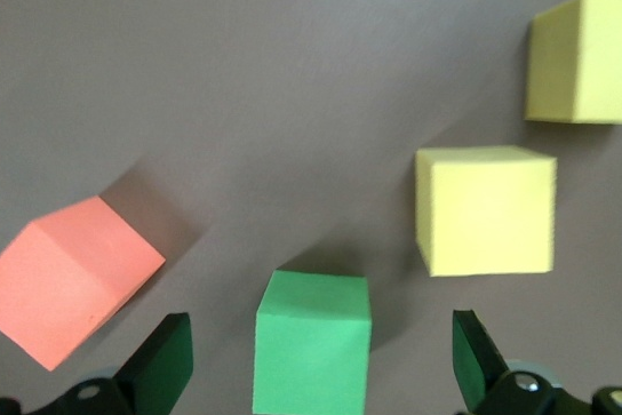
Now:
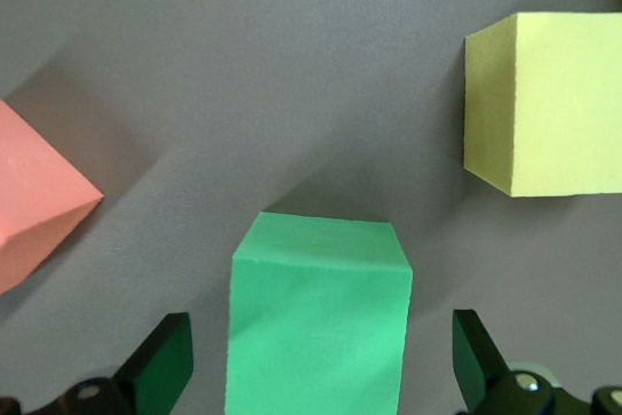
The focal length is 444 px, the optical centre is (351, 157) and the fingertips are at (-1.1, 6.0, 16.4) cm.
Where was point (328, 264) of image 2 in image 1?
[317, 316]
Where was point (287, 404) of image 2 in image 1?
[292, 405]
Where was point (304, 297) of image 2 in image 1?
[302, 337]
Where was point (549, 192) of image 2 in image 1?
[456, 273]
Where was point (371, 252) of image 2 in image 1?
[346, 305]
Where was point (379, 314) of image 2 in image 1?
[349, 349]
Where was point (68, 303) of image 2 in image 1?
[140, 333]
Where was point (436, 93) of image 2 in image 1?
[396, 187]
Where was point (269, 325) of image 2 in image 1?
[279, 355]
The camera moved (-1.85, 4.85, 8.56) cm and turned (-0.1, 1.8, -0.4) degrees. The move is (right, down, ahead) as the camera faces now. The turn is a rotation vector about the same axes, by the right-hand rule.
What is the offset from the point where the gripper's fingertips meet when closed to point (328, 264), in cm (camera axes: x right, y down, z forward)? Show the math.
Match in image 1: (317, 316)
Lens distortion: small
Corrected for the turn = (317, 316) rotated by (0.1, -1.8, 0.4) degrees = (302, 315)
Parallax in y = 315 - 264 = 51 px
Pixels from centre = 315 - 157 = 158 px
Depth = (focal length * move down - pixels from centre * move ahead) / parallax = (444 * 4.85 - 158 * 8.56) / 51 = (2153.4 - 1352.48) / 51 = 800.92 / 51 = 15.7 cm
Right of the camera = (x - centre x) * depth / focal length = (328 - 351) * 15.7 / 444 = -0.8 cm
Down from the camera = (y - centre y) * depth / focal length = (264 - 157) * 15.7 / 444 = 3.8 cm
Offset = (right, down, depth) - fingertips = (-0.8, 3.8, 15.7) - (-1.1, 6.0, 16.4) = (0.3, -2.2, -0.7) cm
If I closed now, would that point be between the fingertips? no
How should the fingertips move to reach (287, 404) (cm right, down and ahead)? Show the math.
Match in image 1: (292, 405)
Lens distortion: small
Corrected for the turn = (292, 405) rotated by (0.1, -1.8, 0.4) degrees = (276, 405)
Parallax in x = 276 - 287 = -11 px
Pixels from centre = 276 - 351 = -75 px
Depth = (focal length * move right - pixels from centre * move ahead) / parallax = (444 * (-1.85) - (-75) * 8.56) / (-11) = (-821.4 - (-642)) / (-11) = -179.4 / (-11) = 16.3 cm
Right of the camera = (x - centre x) * depth / focal length = (287 - 351) * 16.3 / 444 = -2.3 cm
Down from the camera = (y - centre y) * depth / focal length = (404 - 157) * 16.3 / 444 = 9.1 cm
Offset = (right, down, depth) - fingertips = (-2.3, 9.1, 16.3) - (-1.1, 6.0, 16.4) = (-1.2, 3.1, -0.1) cm
If I closed now, would that point be between the fingertips? no
